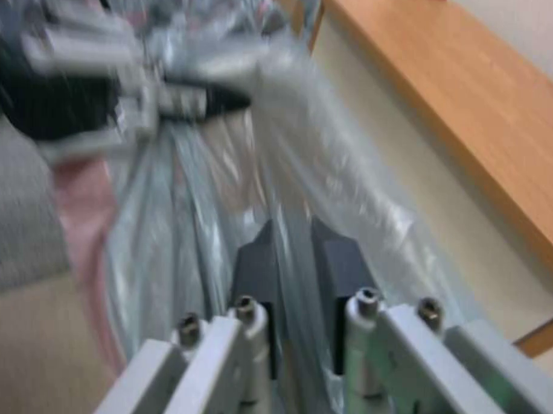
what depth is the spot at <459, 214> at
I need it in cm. about 31 centimetres
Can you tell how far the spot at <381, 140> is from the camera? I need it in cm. about 38 centimetres
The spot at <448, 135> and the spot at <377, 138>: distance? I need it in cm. about 10 centimetres
